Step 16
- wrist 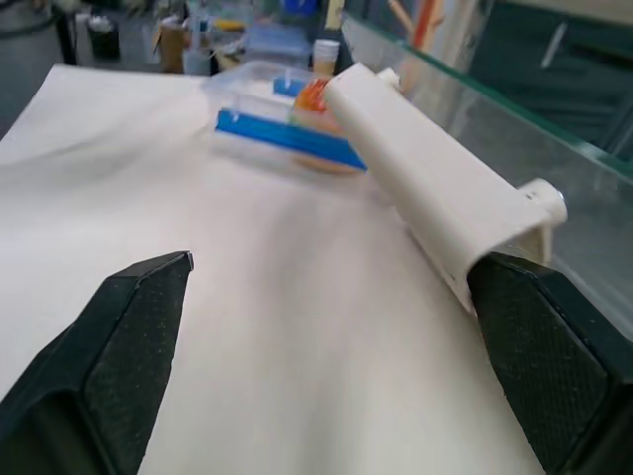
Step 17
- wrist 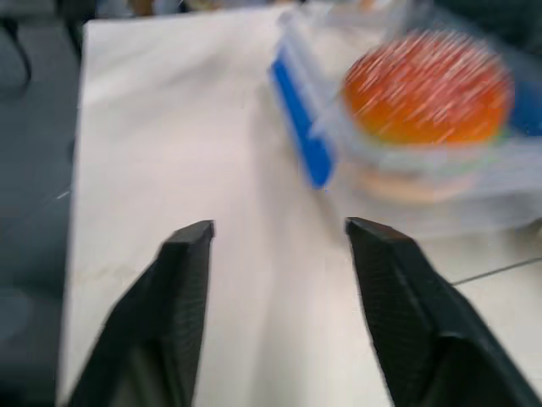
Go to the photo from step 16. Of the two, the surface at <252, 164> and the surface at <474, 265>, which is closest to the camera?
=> The surface at <474, 265> is nearer.
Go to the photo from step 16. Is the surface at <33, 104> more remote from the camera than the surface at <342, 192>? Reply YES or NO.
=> YES
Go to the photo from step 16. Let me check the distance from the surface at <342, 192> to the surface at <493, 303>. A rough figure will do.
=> I'd say 27 centimetres.
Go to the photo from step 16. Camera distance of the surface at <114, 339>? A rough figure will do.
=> Depth: 6 centimetres.
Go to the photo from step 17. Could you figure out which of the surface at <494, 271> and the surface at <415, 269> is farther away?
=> The surface at <494, 271> is further away.
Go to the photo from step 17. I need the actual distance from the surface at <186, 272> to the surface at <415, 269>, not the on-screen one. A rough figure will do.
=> Approximately 5 centimetres.
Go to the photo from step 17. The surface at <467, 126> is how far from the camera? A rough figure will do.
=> 17 centimetres or so.
